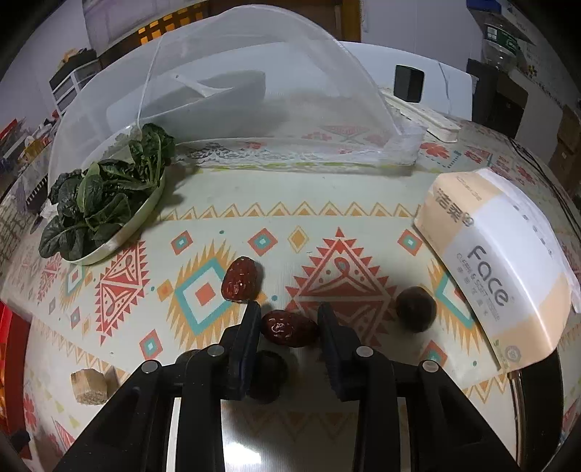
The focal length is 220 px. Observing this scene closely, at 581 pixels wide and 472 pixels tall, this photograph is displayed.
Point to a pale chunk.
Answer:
(88,385)

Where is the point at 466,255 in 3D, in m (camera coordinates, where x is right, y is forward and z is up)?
(0.110, 0.105, -0.003)

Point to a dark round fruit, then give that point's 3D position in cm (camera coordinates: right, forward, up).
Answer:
(414, 308), at (6.9, 10.3, -3.1)

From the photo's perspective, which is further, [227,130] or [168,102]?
[168,102]

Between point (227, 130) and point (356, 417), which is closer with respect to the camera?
point (356, 417)

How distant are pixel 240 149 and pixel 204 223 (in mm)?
93

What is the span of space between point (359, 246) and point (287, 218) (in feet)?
0.197

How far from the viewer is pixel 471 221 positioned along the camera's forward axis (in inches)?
3.80

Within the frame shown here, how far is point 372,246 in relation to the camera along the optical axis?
0.153 metres

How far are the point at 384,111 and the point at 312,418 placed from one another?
23.9 centimetres

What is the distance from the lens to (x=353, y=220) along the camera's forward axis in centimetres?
16.9

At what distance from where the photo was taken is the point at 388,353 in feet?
0.363

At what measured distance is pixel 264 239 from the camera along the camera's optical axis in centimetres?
16.6

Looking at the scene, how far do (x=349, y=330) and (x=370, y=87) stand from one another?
0.203 m

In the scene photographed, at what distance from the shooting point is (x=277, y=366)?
0.100m

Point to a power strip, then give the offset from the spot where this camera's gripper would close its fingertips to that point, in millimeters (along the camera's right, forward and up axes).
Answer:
[424, 117], offset (212, 122, 243)

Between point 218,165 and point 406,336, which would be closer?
point 406,336

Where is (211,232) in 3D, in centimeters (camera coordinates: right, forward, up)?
(-6.2, 17.5, 1.5)

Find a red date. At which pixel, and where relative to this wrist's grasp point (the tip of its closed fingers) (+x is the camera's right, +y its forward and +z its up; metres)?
[288, 328], offset (0.000, -0.020, -0.003)

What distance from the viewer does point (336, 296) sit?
13.5cm

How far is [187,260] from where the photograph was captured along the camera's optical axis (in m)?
0.161

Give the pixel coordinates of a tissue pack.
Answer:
[500, 269]
